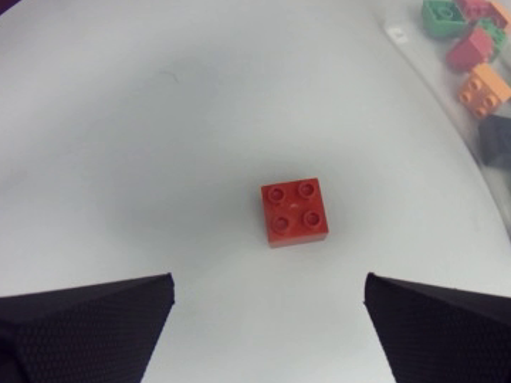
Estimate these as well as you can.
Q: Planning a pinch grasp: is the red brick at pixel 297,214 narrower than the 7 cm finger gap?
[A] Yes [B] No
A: [A]
